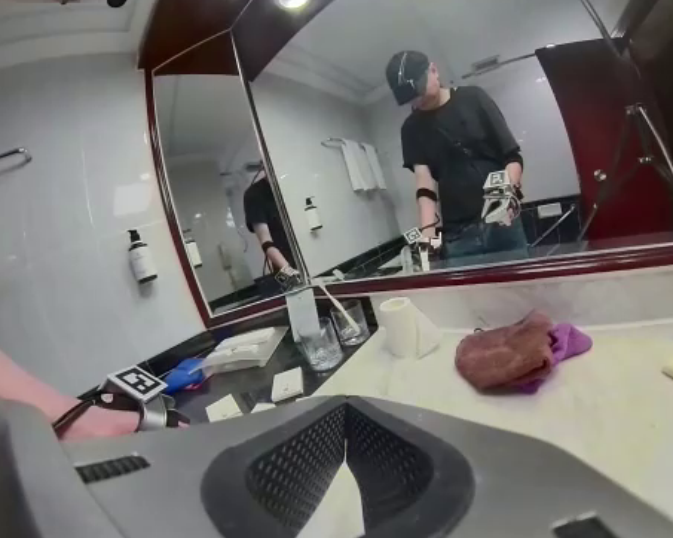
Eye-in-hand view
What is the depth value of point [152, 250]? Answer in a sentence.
The camera is 0.616 m from point [152, 250].

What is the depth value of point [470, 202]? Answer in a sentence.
The camera is 0.861 m from point [470, 202].

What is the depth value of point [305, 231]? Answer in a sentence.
The camera is 1.128 m from point [305, 231].

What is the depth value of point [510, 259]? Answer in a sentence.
The camera is 0.336 m from point [510, 259].

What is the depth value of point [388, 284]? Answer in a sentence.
The camera is 0.505 m from point [388, 284].

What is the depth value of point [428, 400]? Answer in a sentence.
The camera is 0.277 m from point [428, 400].

